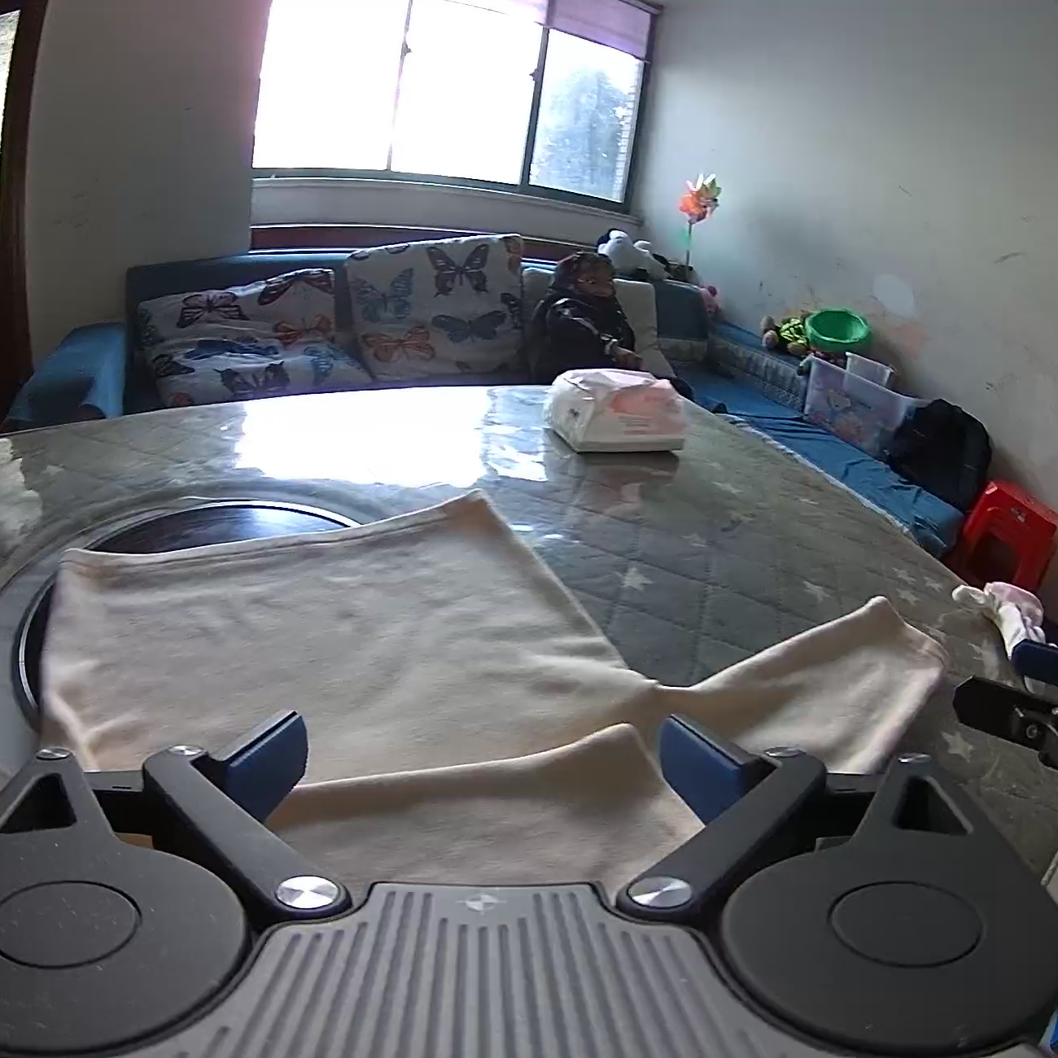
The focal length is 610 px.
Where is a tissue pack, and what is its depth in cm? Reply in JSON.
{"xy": [615, 408], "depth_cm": 53.4}
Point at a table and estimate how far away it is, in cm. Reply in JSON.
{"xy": [725, 522], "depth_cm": 46.4}
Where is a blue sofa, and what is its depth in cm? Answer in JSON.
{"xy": [73, 370], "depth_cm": 104.0}
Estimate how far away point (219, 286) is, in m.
1.57
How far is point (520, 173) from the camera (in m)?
2.54
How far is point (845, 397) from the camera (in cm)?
178.7
